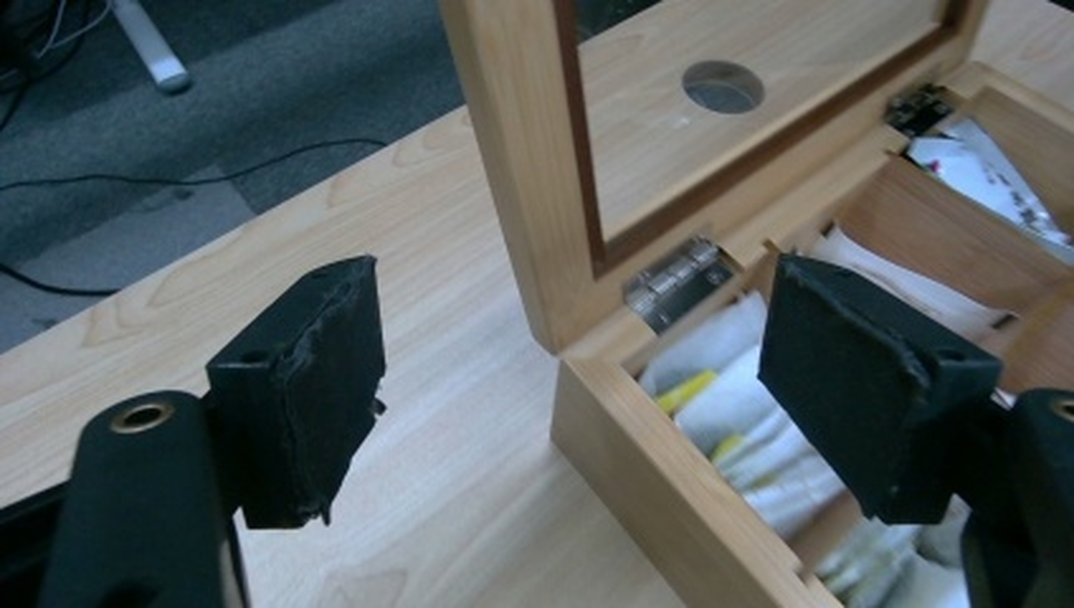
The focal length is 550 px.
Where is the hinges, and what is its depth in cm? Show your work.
Pixel: (672, 274)
Edges: (662, 262), (697, 305)
Span in pixels = sqrt((697 - 662)^2 + (305 - 262)^2) = 55 px
Physical span: about 1.7 cm
Distance = focal length * physical span / span in pixels = 550 * 1.7 / 55 = 17.0 cm
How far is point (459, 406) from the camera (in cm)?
22.7
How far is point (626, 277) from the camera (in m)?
0.161
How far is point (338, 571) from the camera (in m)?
0.194
